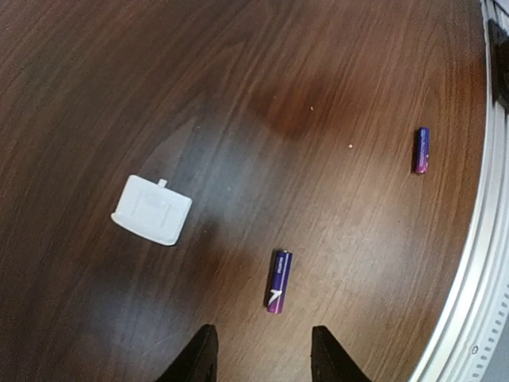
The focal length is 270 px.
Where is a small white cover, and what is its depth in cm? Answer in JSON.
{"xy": [151, 211], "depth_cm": 17.2}
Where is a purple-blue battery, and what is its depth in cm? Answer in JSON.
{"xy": [283, 256], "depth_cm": 17.6}
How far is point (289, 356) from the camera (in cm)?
17.5
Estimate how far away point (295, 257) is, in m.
0.184
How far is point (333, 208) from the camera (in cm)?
19.2
